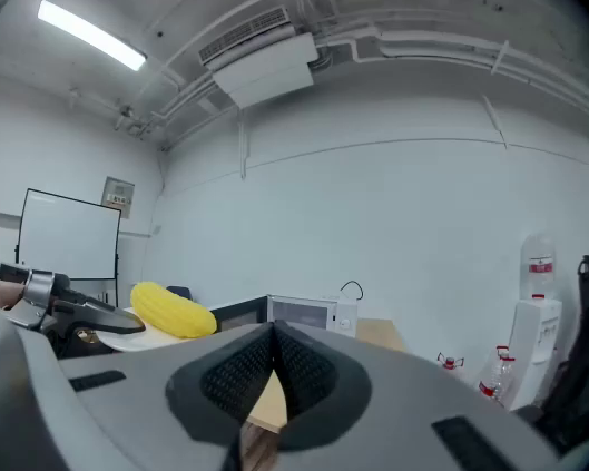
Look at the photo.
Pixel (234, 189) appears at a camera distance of 158.7 cm.
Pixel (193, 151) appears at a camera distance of 195.6 cm.
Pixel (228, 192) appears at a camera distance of 160.7 cm.
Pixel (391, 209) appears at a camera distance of 111.2 cm.
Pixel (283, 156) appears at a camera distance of 145.9 cm.
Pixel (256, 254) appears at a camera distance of 140.0 cm.
